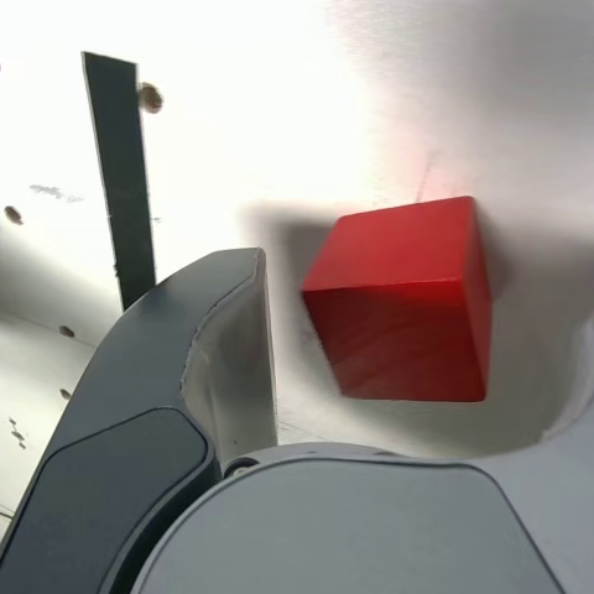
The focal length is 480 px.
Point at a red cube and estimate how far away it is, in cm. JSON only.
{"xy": [396, 285], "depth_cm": 11.1}
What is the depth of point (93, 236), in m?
0.202
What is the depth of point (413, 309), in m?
0.112
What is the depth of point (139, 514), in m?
0.061
